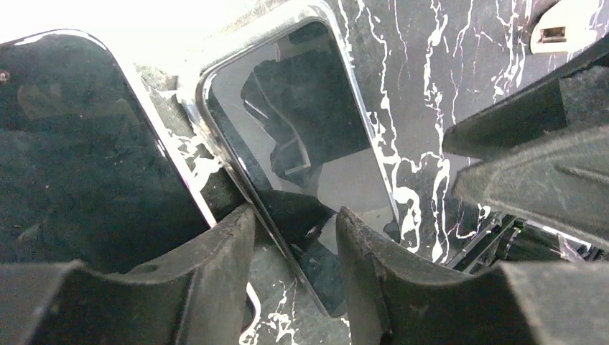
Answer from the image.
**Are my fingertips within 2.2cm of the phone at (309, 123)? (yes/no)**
no

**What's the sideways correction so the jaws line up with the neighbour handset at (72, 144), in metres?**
left 0.068m

